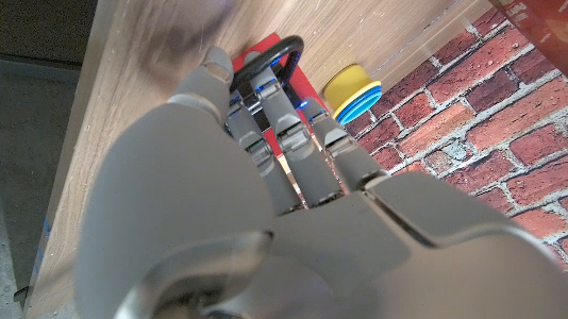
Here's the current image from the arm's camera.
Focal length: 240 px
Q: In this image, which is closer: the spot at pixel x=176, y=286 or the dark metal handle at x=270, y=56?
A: spot at pixel x=176, y=286
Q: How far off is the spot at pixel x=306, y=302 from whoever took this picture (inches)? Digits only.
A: 2.2
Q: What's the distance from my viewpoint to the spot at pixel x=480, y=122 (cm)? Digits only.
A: 63.7
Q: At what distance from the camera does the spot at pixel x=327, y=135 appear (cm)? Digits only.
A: 12.9
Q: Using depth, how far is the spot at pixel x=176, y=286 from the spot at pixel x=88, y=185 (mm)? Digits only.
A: 251
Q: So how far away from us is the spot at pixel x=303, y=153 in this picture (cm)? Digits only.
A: 12.1
